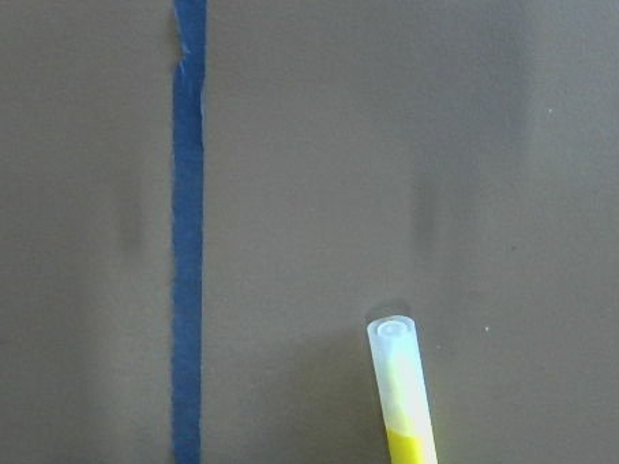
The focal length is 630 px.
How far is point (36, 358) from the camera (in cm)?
21.2
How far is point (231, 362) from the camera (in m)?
0.215
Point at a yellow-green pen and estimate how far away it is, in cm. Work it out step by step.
Location: (401, 393)
Endpoints: (381, 398), (424, 391)
Size in pixels = sqrt((424 - 381)^2 + (398 - 391)^2) = 44 px
True size: about 1.5 cm
Distance = focal length * true size / size in pixels = 630 * 1.5 / 44 = 21.5 cm
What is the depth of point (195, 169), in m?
0.203
